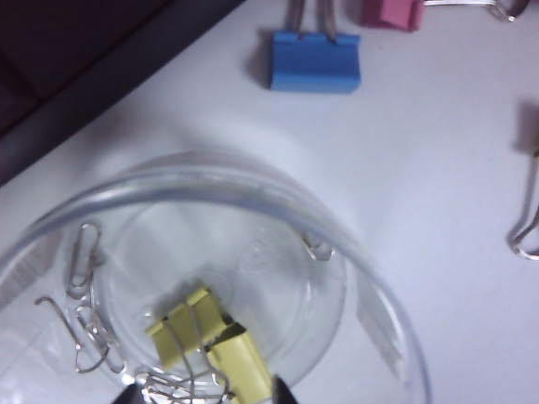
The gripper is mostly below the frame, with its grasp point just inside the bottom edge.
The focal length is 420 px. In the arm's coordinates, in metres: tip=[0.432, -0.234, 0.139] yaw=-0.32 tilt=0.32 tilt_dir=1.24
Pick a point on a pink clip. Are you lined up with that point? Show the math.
Pink clip: at (392, 14)
Going straight down, the gripper lands at: (220, 316)
Offset right in the image ≈ 0.045 m
Offset up in the image ≈ 0.091 m
Image right, in the arm's axes = (cos(yaw), sin(yaw)) = (cos(-0.32), sin(-0.32)) = (0.949, -0.315)
Image up, in the arm's axes = (-sin(yaw), cos(yaw)) = (0.315, 0.949)
Move = offset right * image right + offset up * image up = 0.045 * (0.949, -0.315) + 0.091 * (0.315, 0.949) = (0.071, 0.072) m
Goal = tip + move = (0.432, -0.234) + (0.071, 0.072) = (0.503, -0.162) m
Length of the move = sqrt(0.071^2 + 0.072^2) = 0.101 m
Lined up (within 0.02 m)? 0.101 >= 0.02, so no
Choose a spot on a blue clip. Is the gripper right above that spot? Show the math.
Blue clip: at (315, 62)
Going straight down, the gripper lands at: (220, 316)
Offset right in the image ≈ 0.025 m
Offset up in the image ≈ 0.079 m
Image right, in the arm's axes = (cos(yaw), sin(yaw)) = (cos(-0.32), sin(-0.32)) = (0.949, -0.315)
Image up, in the arm's axes = (-sin(yaw), cos(yaw)) = (0.315, 0.949)
Move = offset right * image right + offset up * image up = 0.025 * (0.949, -0.315) + 0.079 * (0.315, 0.949) = (0.049, 0.067) m
Goal = tip + move = (0.432, -0.234) + (0.049, 0.067) = (0.481, -0.167) m
Length of the move = sqrt(0.049^2 + 0.067^2) = 0.083 m
Lined up (within 0.02 m)? 0.083 >= 0.02, so no
